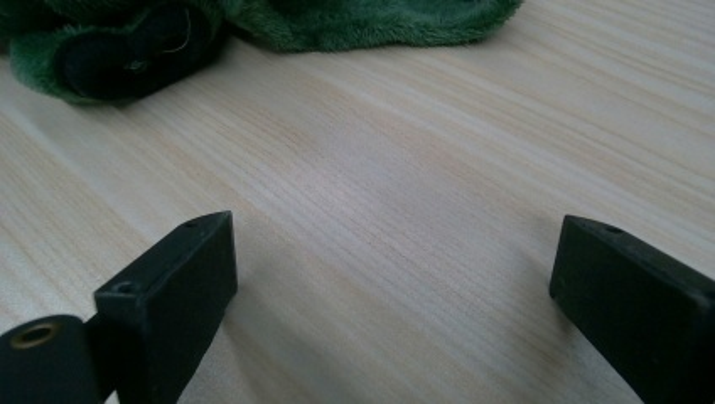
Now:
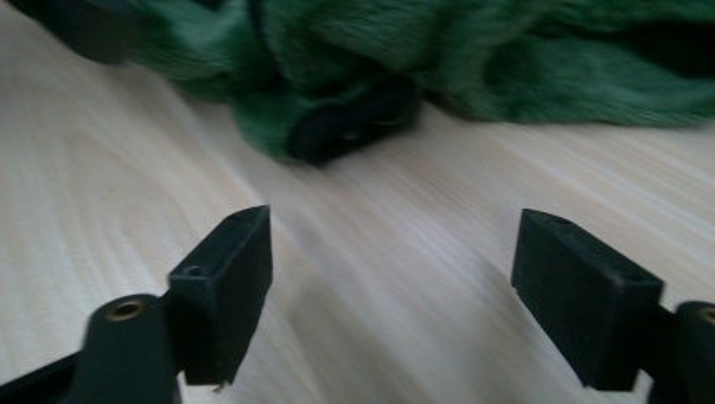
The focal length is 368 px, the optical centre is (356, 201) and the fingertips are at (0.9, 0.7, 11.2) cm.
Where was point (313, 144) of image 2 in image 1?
[83, 72]
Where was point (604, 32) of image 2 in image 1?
out of view
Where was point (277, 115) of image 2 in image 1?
[45, 47]
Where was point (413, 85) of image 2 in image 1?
[197, 11]
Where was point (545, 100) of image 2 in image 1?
[345, 26]
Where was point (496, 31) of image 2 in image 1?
out of view
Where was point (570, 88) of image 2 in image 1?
[367, 13]
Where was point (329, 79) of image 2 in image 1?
[102, 7]
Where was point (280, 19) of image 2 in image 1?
out of view
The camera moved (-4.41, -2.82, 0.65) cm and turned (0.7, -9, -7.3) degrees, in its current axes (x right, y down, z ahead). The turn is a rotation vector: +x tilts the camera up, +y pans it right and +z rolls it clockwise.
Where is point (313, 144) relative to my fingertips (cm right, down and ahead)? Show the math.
In image 1: (83, 72)
Lens distortion: small
Without the rotation = (83, 72) rotated by (-0.7, 9, 7.3) degrees = (181, 62)
Shift in x = 181 - 313 = -132 px
Pixels from centre = 181 - 356 = -175 px
Depth = (focal length * move right - pixels from centre * move ahead) / shift = (368 * (-4.41) - (-175) * 0.65) / (-132) = (-1622.88 - (-113.75)) / (-132) = -1509.13 / (-132) = 11.4 cm
Right of the camera = (x - centre x) * depth / focal length = (313 - 356) * 11.4 / 368 = -1.3 cm
Down from the camera = (y - centre y) * depth / focal length = (144 - 201) * 11.4 / 368 = -1.8 cm
Offset = (right, down, depth) - fingertips = (-1.3, -1.8, 11.4) - (0.9, 0.7, 11.2) = (-2.2, -2.5, 0.2) cm
Would closing now pinch that exact spot? no
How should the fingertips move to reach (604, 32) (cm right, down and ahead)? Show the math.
In image 1: out of view, so can't triangulate
Estimated depth ≈ 15.0 cm
Right of the camera = (x - centre x) * depth / focal length = (604 - 356) * 15.0 / 368 = 10.1 cm
Down from the camera = (y - centre y) * depth / focal length = (32 - 201) * 15.0 / 368 = -6.9 cm
Offset = (right, down, depth) - fingertips = (10.1, -6.9, 15.0) - (0.9, 0.7, 11.2) = (9.2, -7.6, 3.8) cm
Would closing now pinch that exact spot? no
